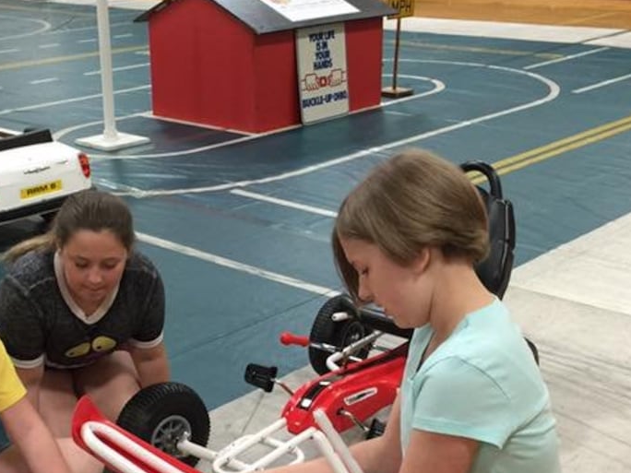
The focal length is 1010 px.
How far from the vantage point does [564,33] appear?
43.4ft

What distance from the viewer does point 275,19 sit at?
801 centimetres

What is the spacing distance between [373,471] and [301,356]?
6.00ft

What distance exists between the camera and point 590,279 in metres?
5.05

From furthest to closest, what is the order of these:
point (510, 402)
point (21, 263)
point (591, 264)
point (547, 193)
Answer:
1. point (547, 193)
2. point (591, 264)
3. point (21, 263)
4. point (510, 402)

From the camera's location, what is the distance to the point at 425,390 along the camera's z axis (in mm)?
1892

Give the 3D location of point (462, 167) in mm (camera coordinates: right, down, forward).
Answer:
(437, -204, 3118)

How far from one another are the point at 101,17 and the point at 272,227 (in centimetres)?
256

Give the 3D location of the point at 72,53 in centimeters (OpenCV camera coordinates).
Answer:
(-294, -221, 1227)

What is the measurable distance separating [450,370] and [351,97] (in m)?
7.23

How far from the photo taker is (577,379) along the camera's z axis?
3.98 metres

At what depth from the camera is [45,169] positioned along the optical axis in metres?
5.46

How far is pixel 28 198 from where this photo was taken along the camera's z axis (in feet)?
17.6

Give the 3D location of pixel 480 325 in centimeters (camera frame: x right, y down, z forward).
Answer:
(31, 17, 193)

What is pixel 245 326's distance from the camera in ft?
14.8

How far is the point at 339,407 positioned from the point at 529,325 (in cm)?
151

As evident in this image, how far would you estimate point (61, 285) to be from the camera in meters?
3.02

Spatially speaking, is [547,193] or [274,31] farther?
[274,31]

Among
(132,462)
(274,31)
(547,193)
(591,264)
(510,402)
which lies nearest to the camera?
(510,402)

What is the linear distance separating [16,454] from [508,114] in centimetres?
664

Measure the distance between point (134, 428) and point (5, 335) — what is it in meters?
0.48

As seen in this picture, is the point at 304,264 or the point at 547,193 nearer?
the point at 304,264

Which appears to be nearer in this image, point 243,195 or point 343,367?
point 343,367
